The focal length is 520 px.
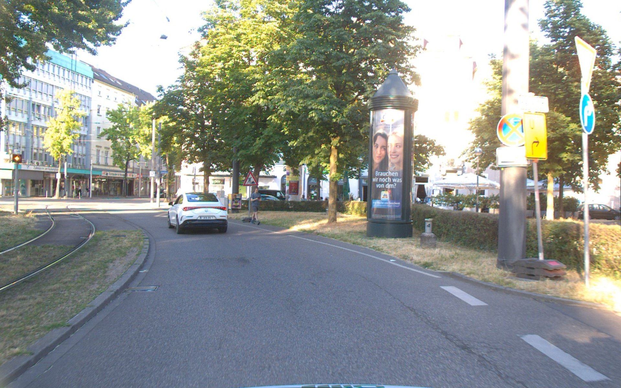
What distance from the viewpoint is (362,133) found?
20.0 m

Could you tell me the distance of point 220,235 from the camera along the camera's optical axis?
18773 mm

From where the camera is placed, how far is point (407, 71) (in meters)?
19.7

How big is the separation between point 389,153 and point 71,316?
39.8 ft

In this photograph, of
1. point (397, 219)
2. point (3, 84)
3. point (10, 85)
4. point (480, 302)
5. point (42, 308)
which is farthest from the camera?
point (10, 85)

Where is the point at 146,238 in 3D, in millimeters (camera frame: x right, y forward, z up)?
(-5361, 16526, -1432)

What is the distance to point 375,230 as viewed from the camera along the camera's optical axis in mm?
17034

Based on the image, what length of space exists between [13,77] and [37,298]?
23.1 meters

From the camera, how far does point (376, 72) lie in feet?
63.7

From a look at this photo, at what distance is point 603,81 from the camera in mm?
20376

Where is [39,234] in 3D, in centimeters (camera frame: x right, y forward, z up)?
(-914, 1730, -138)

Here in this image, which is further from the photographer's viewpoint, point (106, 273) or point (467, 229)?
point (467, 229)

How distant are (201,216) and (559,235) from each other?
11.8 m

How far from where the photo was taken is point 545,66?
66.9 ft

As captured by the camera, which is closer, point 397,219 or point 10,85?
point 397,219

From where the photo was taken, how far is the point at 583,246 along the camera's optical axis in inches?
384

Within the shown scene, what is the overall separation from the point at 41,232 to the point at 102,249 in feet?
19.9

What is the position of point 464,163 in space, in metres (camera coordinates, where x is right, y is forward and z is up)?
(16.35, 57.18, 2.83)

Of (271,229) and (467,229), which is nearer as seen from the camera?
(467,229)

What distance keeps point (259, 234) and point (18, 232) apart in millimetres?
7870

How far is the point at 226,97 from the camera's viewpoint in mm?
32139

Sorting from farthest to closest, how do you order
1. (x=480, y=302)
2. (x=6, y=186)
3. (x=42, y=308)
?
(x=6, y=186) → (x=480, y=302) → (x=42, y=308)

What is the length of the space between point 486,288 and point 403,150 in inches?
350
